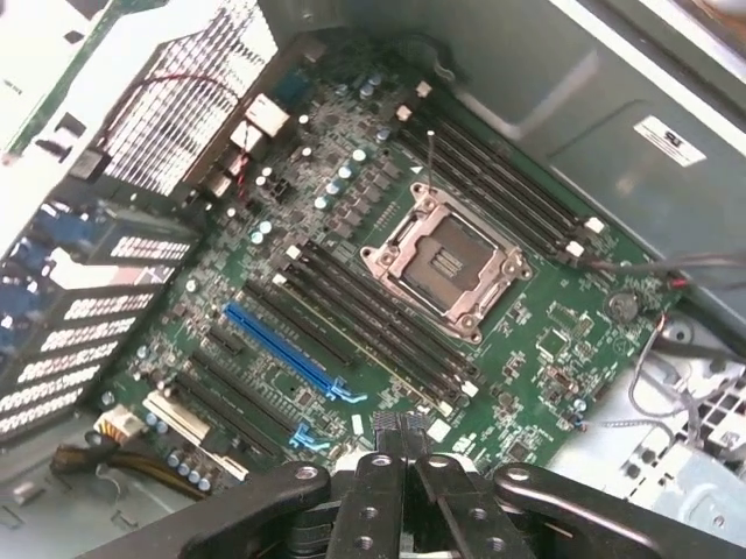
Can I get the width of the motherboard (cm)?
31.1
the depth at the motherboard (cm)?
31.5
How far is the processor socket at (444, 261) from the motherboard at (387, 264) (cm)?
4.0
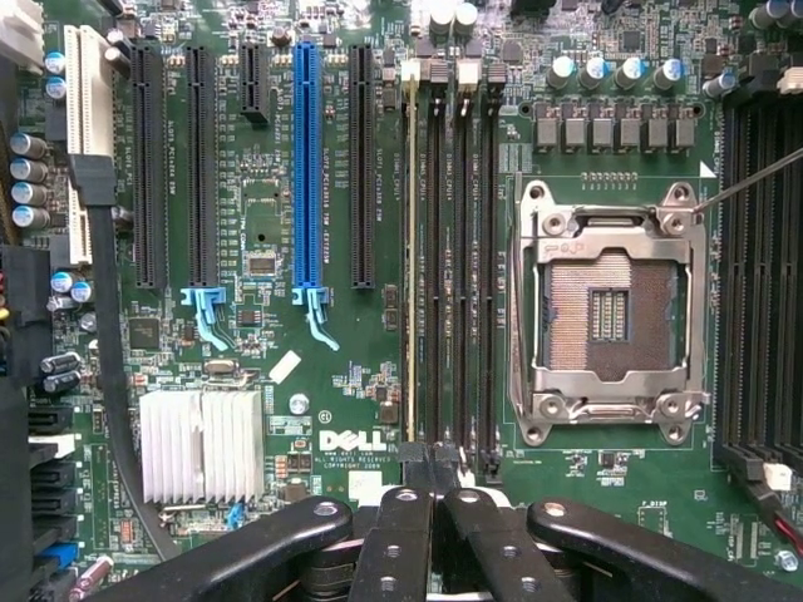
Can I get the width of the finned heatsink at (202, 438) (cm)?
4.6
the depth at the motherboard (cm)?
19.5
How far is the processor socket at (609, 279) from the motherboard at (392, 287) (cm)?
8.5
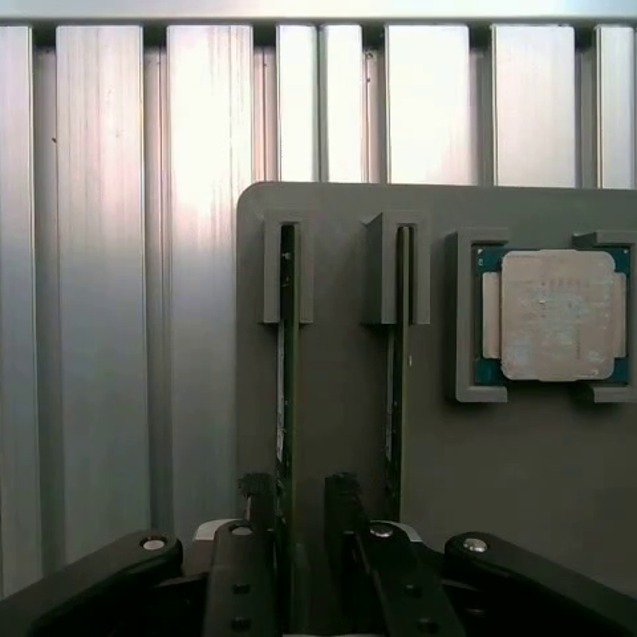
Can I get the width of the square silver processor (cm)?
4.4
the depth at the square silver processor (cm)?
17.0
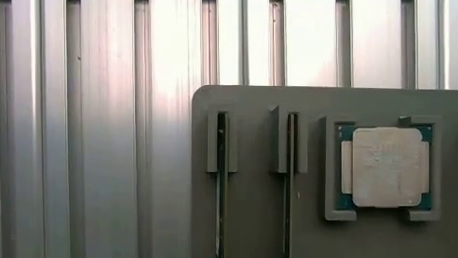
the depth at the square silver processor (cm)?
19.9
